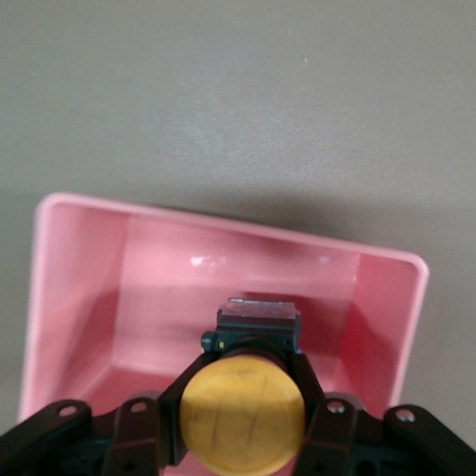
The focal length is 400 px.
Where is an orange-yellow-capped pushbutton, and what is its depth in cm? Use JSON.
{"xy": [243, 412], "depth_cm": 11.6}
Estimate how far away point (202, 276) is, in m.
0.214
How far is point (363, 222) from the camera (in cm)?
21.4
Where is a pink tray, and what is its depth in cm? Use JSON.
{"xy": [131, 281], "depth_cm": 21.3}
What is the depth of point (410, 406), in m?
0.115
